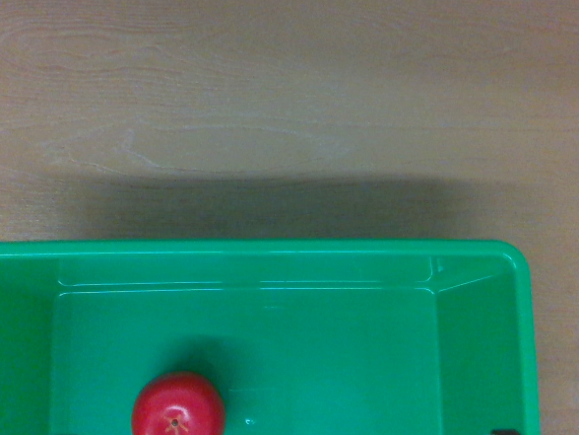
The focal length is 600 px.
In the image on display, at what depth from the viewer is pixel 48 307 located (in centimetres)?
52.6

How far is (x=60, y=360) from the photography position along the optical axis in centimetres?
52.8

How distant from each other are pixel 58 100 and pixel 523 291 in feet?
1.416

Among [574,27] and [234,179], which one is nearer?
[234,179]

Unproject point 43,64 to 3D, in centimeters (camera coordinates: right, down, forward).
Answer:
(-22.7, -14.1, 56.3)

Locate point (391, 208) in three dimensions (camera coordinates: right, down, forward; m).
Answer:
(0.096, -0.008, 0.568)

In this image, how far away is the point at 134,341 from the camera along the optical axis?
53.5cm

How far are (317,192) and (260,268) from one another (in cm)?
11.4

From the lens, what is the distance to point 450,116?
1.912 ft

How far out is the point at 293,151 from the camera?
0.568 meters

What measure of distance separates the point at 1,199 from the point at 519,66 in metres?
0.502

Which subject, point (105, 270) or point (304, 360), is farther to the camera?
point (304, 360)

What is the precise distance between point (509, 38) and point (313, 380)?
1.245 ft

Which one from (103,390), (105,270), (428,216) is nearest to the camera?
(105,270)

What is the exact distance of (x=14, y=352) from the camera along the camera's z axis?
470 mm

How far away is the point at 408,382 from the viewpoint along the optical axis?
54.6 centimetres

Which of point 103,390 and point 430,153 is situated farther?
point 430,153

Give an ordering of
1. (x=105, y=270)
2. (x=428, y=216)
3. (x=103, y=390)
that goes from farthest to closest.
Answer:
(x=428, y=216)
(x=103, y=390)
(x=105, y=270)

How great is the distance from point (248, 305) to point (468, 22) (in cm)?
34.8

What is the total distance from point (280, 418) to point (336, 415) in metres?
0.050

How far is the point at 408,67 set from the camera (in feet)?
1.925

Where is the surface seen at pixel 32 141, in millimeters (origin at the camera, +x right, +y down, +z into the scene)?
(-233, -69, 553)

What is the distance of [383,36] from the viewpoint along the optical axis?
58.9 cm
